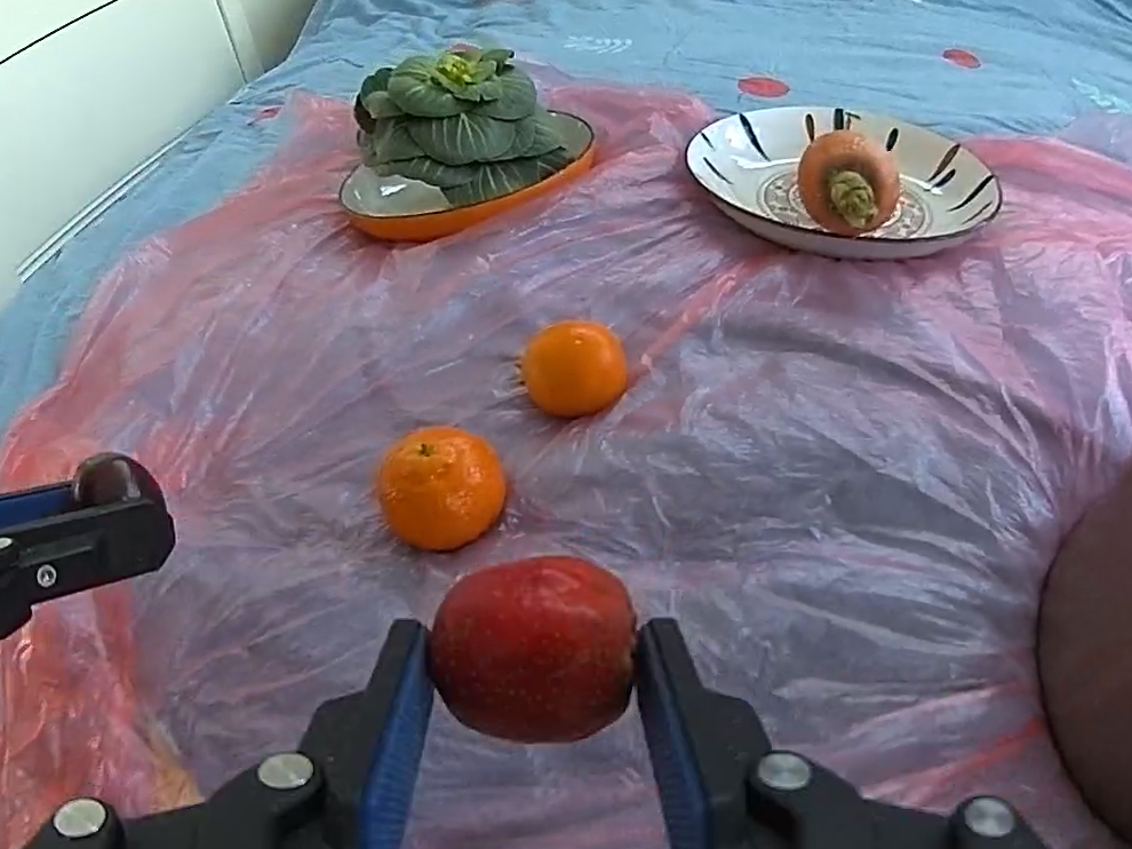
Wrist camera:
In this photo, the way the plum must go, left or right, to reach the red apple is right.
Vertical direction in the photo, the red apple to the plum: up.
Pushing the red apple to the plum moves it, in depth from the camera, farther
